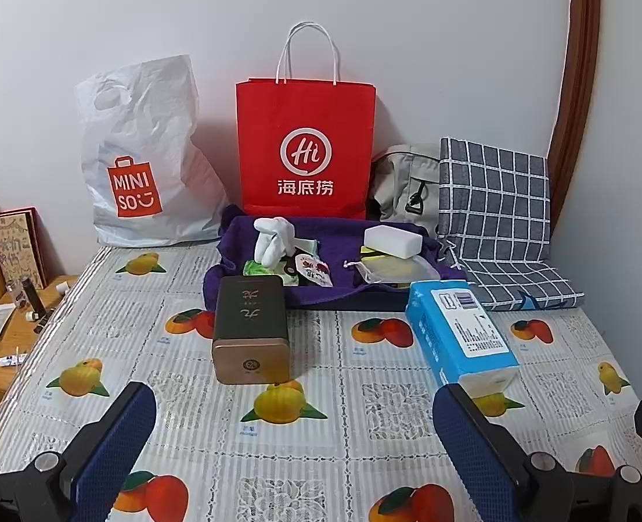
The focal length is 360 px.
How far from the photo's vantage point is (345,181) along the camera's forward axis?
2.020 feet

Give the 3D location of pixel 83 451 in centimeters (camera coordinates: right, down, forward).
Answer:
(-5.6, 4.4, 6.2)

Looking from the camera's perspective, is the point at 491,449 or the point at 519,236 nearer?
the point at 491,449

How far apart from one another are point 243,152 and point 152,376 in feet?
1.28

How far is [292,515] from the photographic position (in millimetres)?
253

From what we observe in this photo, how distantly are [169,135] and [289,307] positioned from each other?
0.31m

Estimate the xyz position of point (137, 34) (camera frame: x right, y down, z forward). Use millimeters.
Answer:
(-336, -443, 514)

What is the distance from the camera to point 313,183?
0.61 metres

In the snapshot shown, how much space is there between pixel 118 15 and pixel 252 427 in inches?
28.98

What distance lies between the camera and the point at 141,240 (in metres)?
0.57

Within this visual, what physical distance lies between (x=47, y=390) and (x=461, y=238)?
0.67m

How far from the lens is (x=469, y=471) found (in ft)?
0.26

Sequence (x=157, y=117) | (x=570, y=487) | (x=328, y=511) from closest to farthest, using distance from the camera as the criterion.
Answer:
(x=570, y=487)
(x=328, y=511)
(x=157, y=117)

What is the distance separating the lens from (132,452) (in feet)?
0.26

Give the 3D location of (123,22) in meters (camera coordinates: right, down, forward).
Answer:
(-0.363, -0.469, 0.493)

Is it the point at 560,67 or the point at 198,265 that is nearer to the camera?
the point at 198,265

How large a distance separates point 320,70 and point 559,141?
0.57 m

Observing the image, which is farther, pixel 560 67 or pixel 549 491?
pixel 560 67

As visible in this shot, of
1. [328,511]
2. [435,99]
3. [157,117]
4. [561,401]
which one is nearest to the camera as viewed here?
[328,511]

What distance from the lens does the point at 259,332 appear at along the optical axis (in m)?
0.36

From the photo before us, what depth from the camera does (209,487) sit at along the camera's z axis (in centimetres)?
26.5

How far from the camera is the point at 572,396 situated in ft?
1.22

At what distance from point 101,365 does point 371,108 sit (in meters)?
0.55
